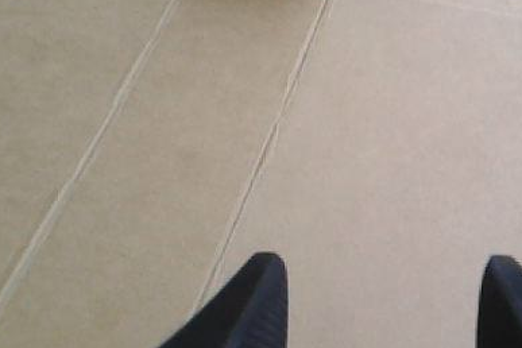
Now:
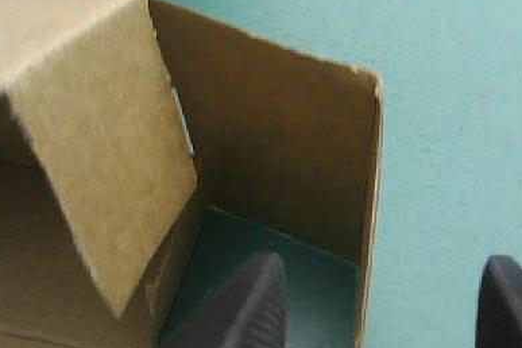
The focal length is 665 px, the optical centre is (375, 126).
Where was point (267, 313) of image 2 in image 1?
on the gripper
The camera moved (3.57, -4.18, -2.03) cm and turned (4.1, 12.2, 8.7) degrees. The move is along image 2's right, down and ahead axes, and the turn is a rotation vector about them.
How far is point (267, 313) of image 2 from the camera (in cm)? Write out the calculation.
Match in image 1: it moves with the camera, so can't triangulate
Estimated depth ≈ 10.3 cm
